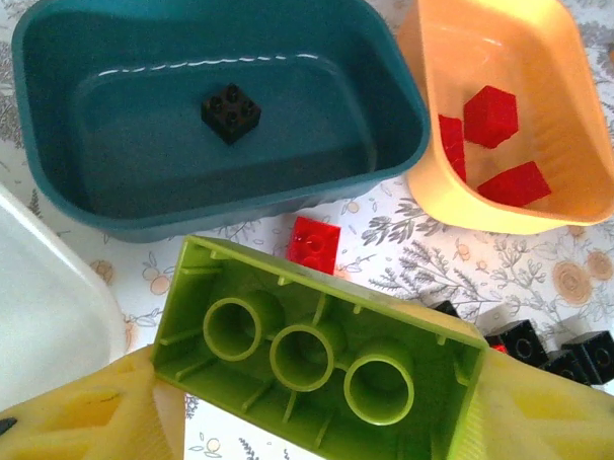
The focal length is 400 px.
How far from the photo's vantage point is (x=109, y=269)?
251 millimetres

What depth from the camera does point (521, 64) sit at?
1.329 ft

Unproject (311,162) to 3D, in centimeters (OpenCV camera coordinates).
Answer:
(0.4, -5.3, 31.2)

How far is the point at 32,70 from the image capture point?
0.729 feet

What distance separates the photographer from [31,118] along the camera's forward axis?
20.5 centimetres

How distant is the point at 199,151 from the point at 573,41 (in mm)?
347

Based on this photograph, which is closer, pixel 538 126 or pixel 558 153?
pixel 558 153

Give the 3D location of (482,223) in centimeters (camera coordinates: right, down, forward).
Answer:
(13.5, -0.5, 30.1)

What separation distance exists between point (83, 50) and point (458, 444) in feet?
1.00

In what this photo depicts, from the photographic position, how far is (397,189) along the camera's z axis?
1.073ft

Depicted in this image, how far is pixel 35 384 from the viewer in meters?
0.22

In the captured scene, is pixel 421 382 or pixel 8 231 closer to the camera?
pixel 421 382

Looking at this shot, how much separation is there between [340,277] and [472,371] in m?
0.21

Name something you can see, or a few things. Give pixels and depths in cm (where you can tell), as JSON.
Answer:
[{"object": "lone black brick", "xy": [231, 112], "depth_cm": 28.3}, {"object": "long lime brick", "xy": [319, 363]}, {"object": "white tray", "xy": [30, 307], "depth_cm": 23.0}]

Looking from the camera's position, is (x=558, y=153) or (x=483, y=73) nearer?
(x=558, y=153)

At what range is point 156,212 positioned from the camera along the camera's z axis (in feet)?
0.88

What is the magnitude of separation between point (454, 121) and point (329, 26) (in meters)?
0.13

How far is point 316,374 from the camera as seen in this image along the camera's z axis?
0.09m
